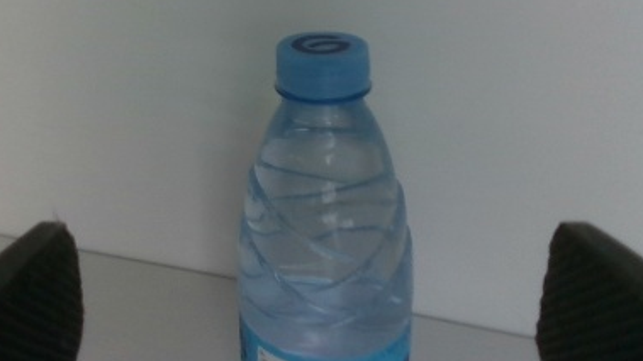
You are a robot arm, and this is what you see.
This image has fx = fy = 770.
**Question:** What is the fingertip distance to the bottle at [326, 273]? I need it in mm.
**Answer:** Around 157 millimetres to the bottle at [326, 273].

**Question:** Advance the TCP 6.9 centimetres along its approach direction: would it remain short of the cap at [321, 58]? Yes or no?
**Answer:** yes

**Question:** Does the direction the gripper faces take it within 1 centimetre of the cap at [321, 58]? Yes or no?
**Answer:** no

